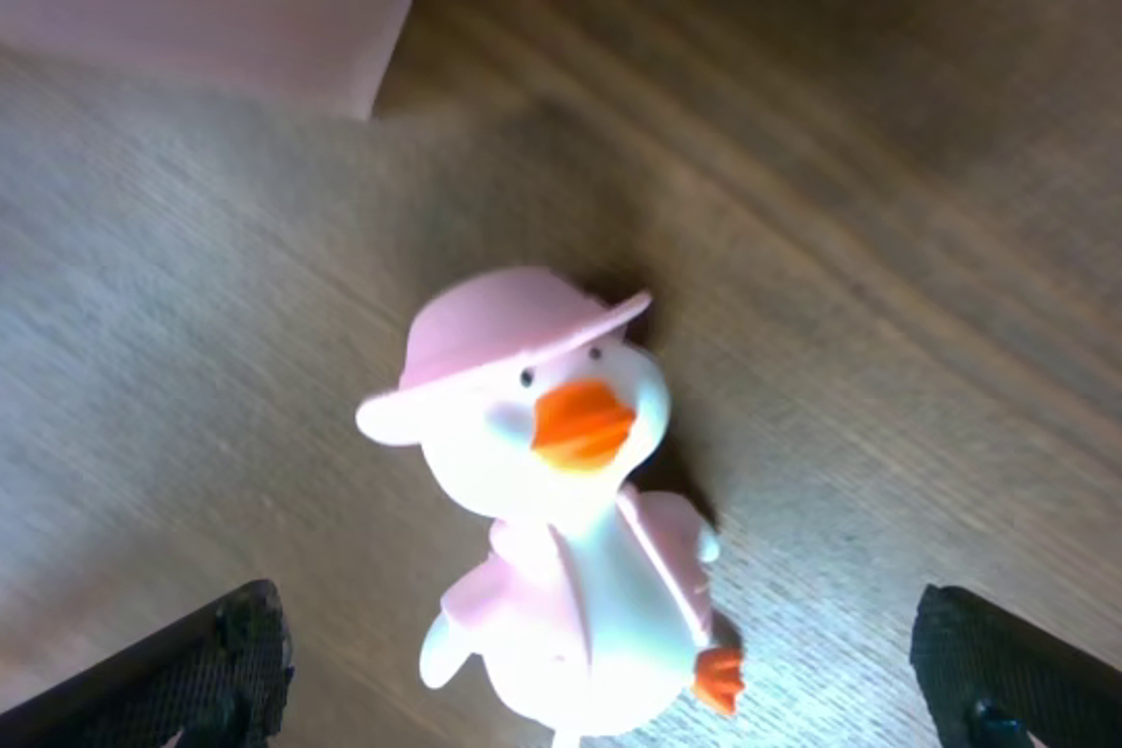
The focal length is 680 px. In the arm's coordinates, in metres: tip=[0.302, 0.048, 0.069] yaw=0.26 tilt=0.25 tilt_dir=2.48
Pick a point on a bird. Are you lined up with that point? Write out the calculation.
Bird: pixel (528, 402)
Where the gripper would land: (646, 479)
Error right in the picture ≈ -0.020 m
Error up in the picture ≈ 0.021 m
Picture right, in the arm's axes = (cos(yaw), sin(yaw)) = (cos(0.26), sin(0.26)) = (0.966, 0.257)
Picture up, in the arm's axes = (-sin(yaw), cos(yaw)) = (-0.257, 0.966)
Move = error right × picture right + error up × picture up = -0.020 × (0.966, 0.257) + 0.021 × (-0.257, 0.966) = (-0.025, 0.015) m
New position = tip + move = (0.302, 0.048) + (-0.025, 0.015) = (0.277, 0.063) m
Length of the move = √((-0.025)² + 0.015²) = 0.029 m
Lined up (within 0.02 m)? 0.029 ≥ 0.02, so no
